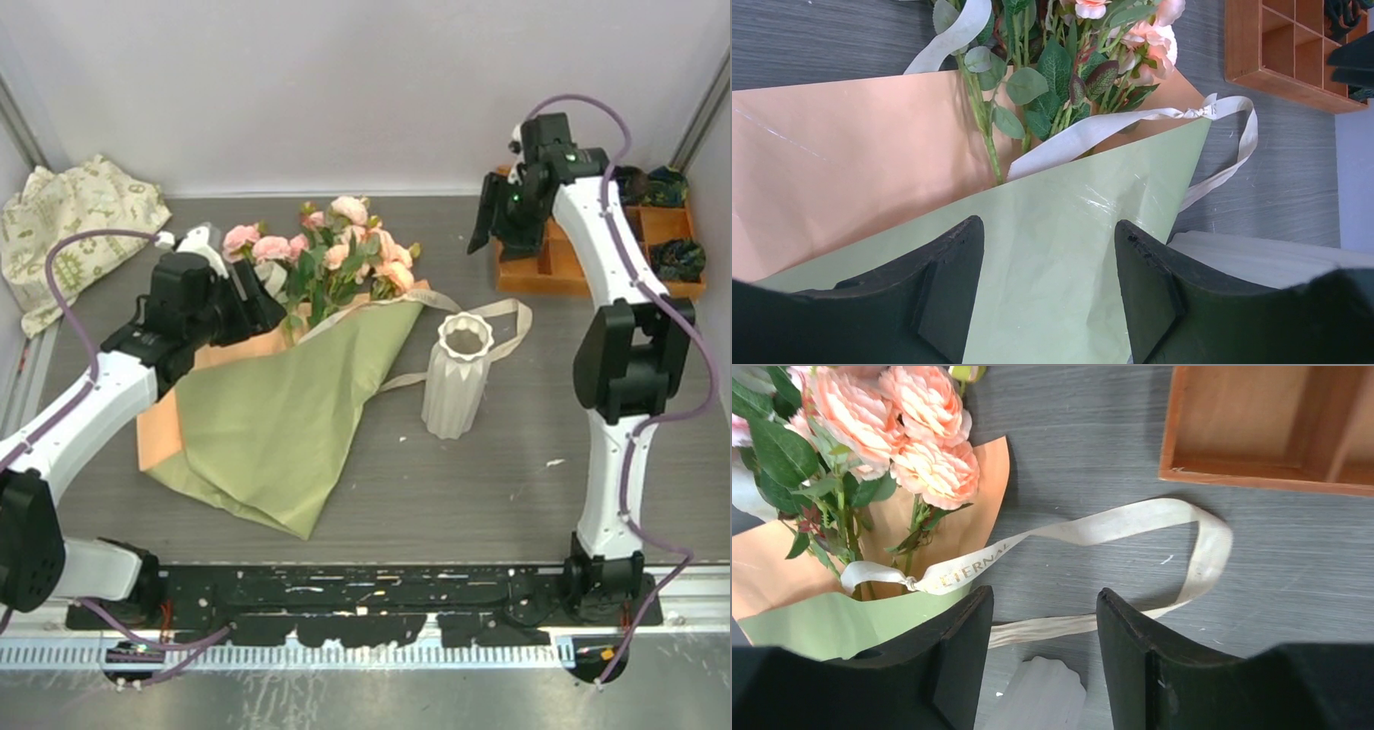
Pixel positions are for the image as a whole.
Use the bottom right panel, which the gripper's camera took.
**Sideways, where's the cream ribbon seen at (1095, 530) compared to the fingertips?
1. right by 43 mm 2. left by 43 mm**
1. right by 43 mm

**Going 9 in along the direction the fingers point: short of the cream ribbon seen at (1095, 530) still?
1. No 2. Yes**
1. No

